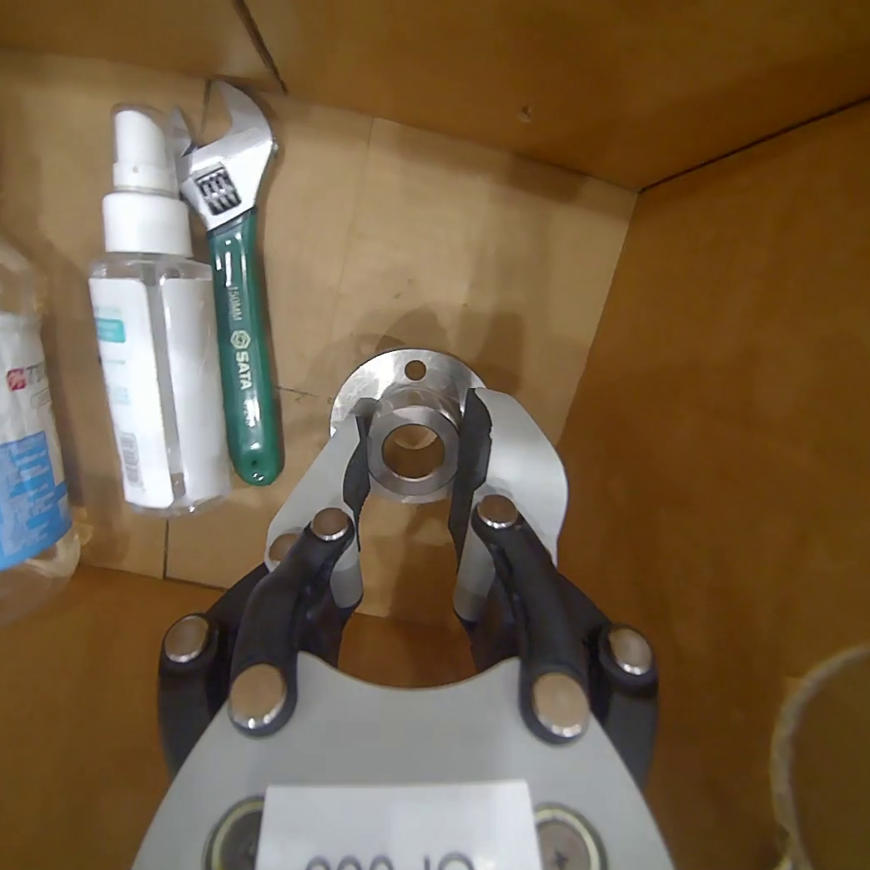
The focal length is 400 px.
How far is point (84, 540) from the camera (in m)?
0.19
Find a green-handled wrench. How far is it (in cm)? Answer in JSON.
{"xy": [219, 175], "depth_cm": 14.5}
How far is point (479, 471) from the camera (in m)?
0.10
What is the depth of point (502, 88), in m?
0.11
